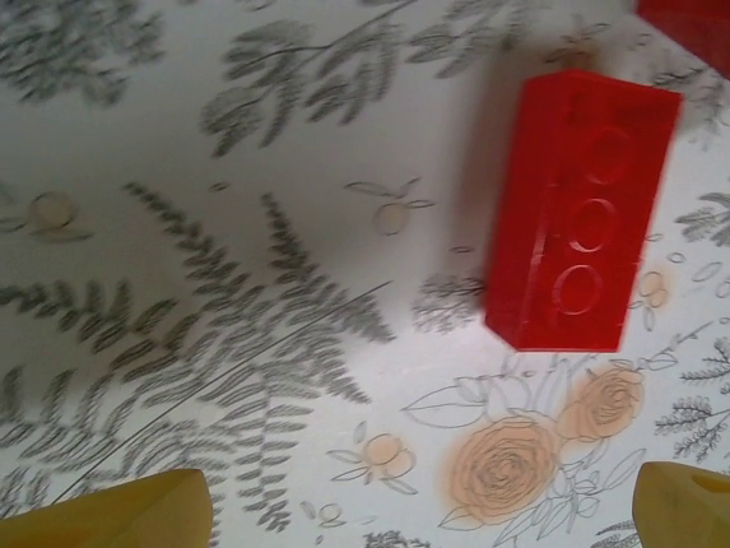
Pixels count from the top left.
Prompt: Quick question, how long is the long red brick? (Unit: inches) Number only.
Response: 2.5

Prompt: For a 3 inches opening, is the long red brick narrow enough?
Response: Yes

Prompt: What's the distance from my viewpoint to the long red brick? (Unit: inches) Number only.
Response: 4.5

